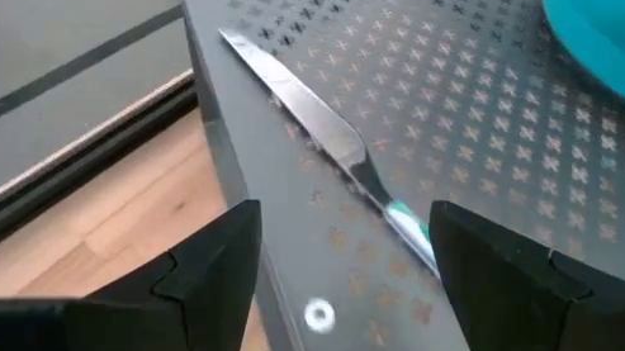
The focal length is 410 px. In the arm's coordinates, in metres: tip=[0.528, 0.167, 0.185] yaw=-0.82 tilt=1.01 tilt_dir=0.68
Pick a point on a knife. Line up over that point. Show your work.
Knife: pixel (328, 128)
Where the gripper would land: (334, 263)
Offset right in the picture ≈ -0.001 m
Offset up in the picture ≈ 0.052 m
Picture right, in the arm's axes = (cos(yaw), sin(yaw)) = (cos(-0.82), sin(-0.82)) = (0.682, -0.731)
Picture up, in the arm's axes = (-sin(yaw), cos(yaw)) = (0.731, 0.682)
Move = offset right · picture right + offset up · picture up = -0.001 · (0.682, -0.731) + 0.052 · (0.731, 0.682) = (0.037, 0.036) m
New position = tip + move = (0.528, 0.167) + (0.037, 0.036) = (0.565, 0.203) m
Distance to move = √(0.037² + 0.036²) = 0.052 m
Already lined up (within 0.02 m)? 0.052 ≥ 0.02, so no
